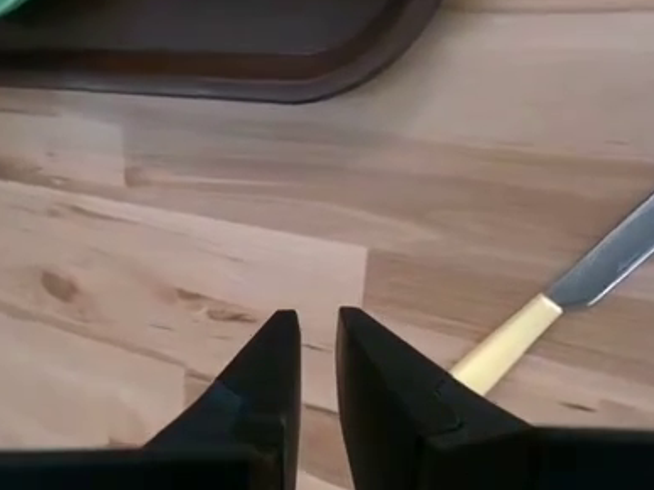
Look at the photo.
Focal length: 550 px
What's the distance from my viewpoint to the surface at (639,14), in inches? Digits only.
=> 7.8
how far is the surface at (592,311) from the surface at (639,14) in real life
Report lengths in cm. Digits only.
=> 10.9
